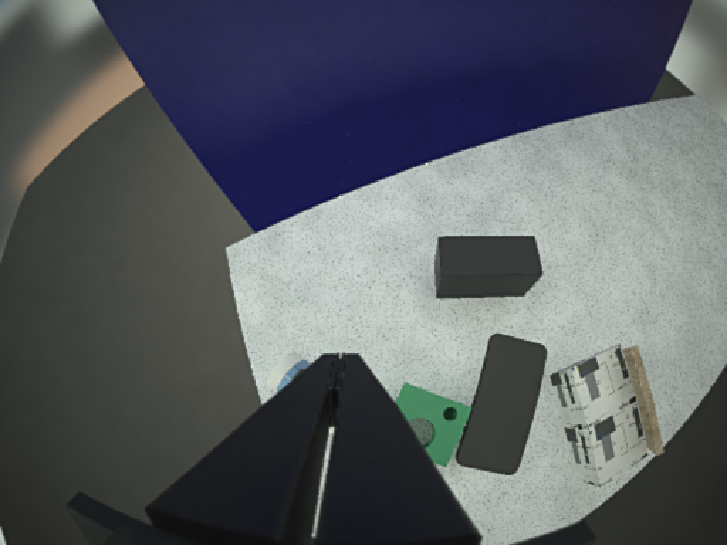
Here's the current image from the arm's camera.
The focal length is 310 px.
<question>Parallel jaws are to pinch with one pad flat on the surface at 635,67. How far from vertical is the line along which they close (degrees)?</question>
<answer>Roughly 90°.</answer>
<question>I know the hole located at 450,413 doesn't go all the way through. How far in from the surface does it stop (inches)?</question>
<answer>Roughly 1.1 inches.</answer>
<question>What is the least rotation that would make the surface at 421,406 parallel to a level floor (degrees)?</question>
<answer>Roughly 0°.</answer>
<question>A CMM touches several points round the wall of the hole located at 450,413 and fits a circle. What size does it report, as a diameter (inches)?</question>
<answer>Roughly 0.6 inches.</answer>
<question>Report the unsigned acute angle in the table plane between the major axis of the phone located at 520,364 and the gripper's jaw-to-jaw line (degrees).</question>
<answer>Roughly 70°.</answer>
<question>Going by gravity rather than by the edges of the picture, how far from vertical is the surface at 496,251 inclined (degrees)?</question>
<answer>Roughly 90°.</answer>
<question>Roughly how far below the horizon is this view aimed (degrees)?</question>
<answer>Roughly 64°.</answer>
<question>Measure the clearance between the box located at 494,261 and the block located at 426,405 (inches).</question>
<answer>Roughly 4.2 inches.</answer>
